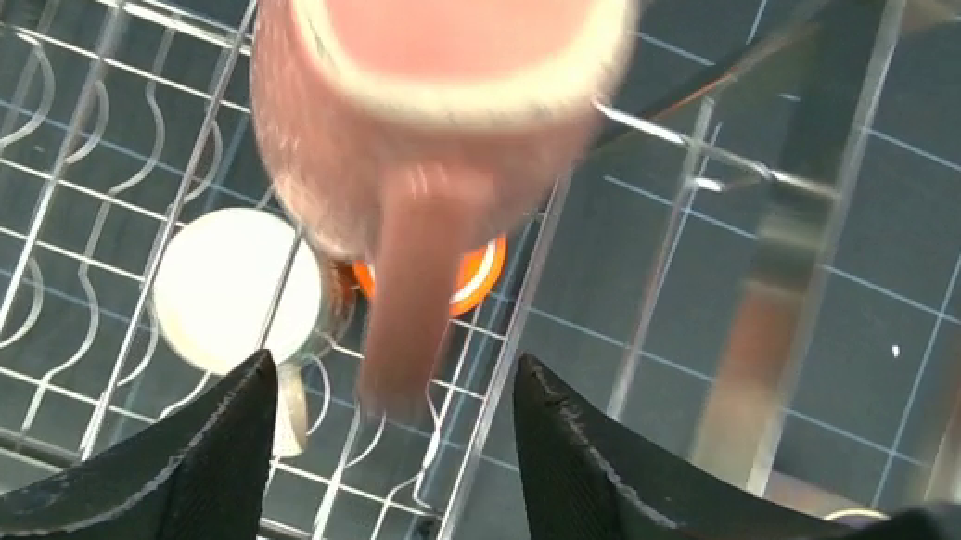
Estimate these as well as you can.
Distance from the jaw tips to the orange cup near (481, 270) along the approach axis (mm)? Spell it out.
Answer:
one hundred sixty-six millimetres
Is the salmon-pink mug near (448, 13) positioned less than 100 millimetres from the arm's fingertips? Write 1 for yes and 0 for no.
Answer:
1
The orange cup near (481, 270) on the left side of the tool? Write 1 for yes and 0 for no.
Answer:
0
